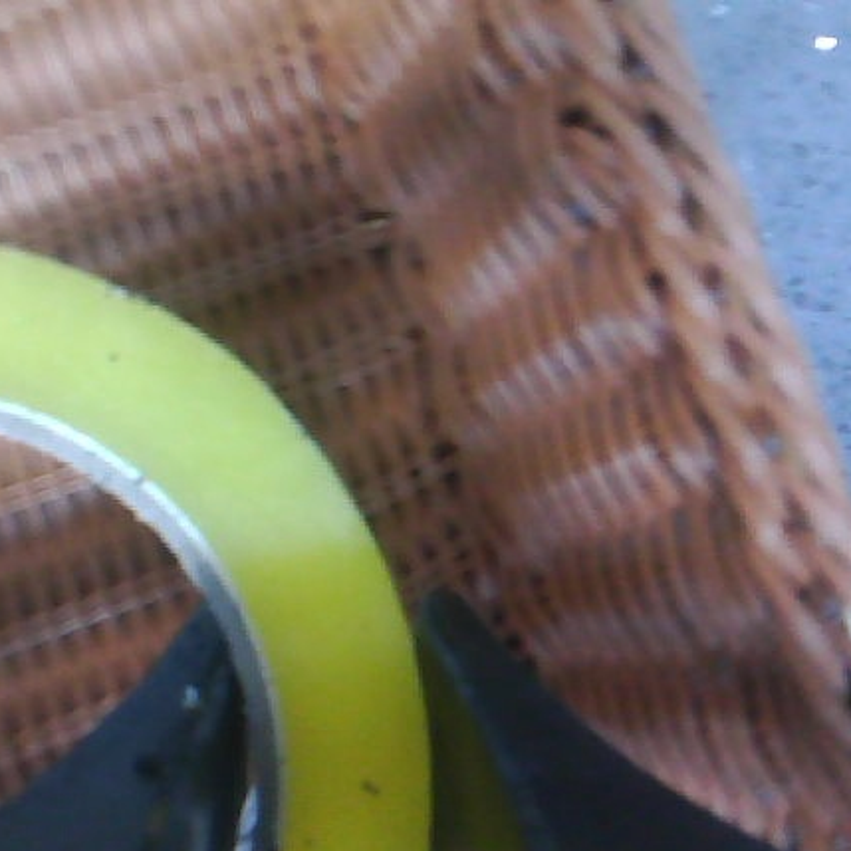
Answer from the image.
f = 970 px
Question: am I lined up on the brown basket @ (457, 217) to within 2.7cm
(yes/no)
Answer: No.

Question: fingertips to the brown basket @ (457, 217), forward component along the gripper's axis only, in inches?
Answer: 2.8

